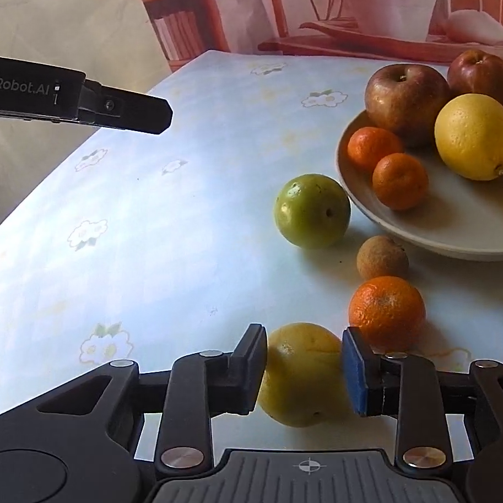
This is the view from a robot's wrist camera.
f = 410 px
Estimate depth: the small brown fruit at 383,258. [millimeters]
220

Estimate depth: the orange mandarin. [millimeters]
188

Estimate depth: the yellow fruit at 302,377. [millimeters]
134

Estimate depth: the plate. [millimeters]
239

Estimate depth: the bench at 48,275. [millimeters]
317

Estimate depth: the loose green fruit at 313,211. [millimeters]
238

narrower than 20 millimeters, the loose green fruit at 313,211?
No

